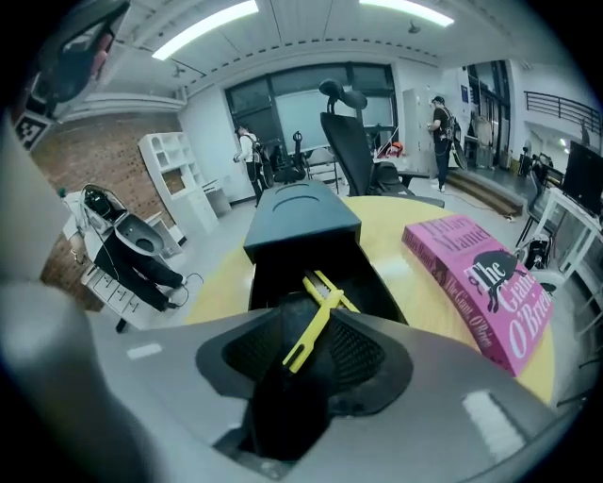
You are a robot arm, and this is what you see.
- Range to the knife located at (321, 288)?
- around 16.4 centimeters
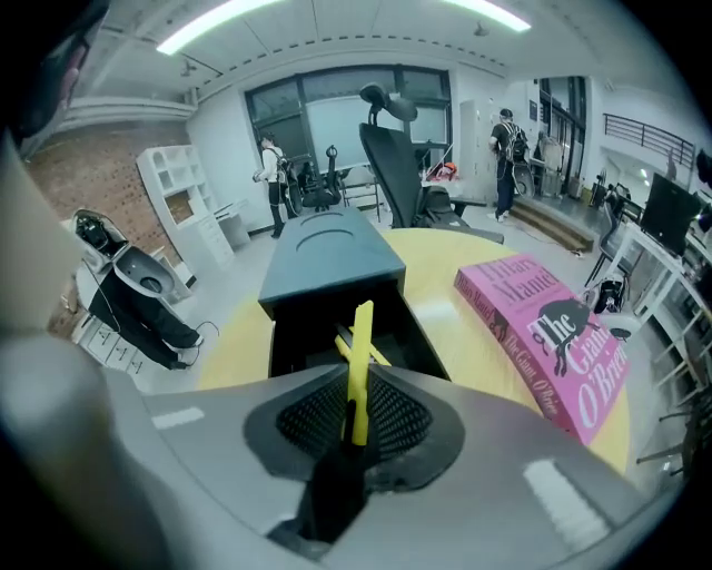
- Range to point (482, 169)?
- around 210.9 centimeters
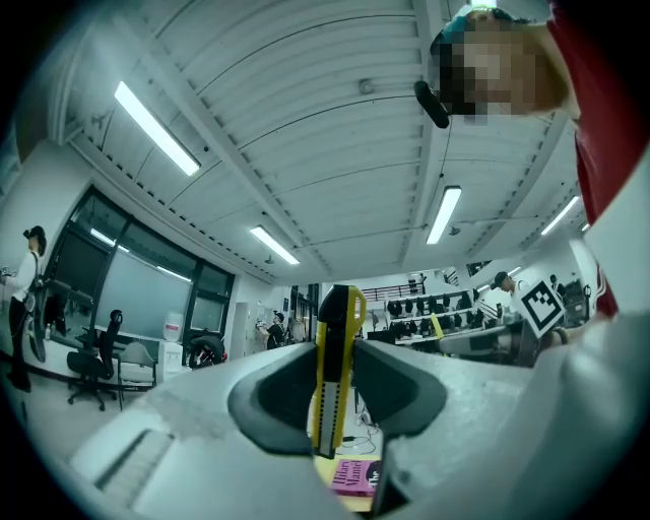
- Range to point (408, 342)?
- around 251.7 centimeters
